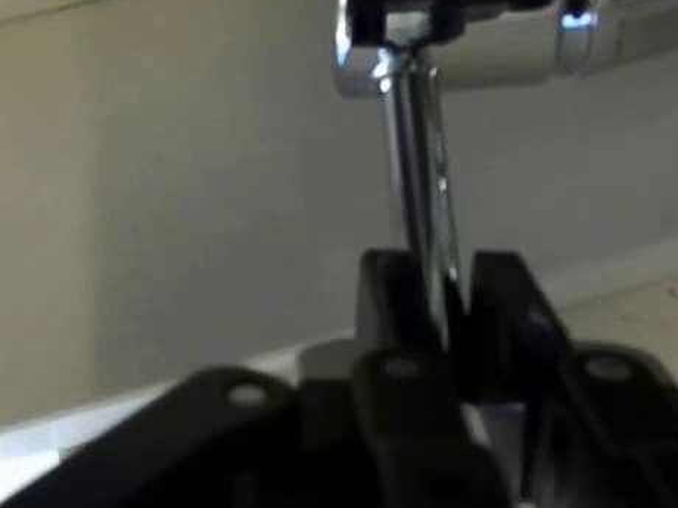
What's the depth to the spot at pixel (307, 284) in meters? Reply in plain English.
Roughly 0.227 metres from the viewpoint.

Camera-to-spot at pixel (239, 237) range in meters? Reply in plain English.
That's 0.231 metres.

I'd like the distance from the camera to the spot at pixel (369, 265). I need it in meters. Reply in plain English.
Its depth is about 0.164 metres.

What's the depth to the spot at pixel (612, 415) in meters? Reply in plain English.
The spot at pixel (612, 415) sits about 0.122 metres away.

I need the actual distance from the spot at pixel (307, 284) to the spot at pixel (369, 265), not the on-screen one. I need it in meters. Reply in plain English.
Just about 0.065 metres.

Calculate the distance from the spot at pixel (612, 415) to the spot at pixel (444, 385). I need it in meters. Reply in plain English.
0.019 metres

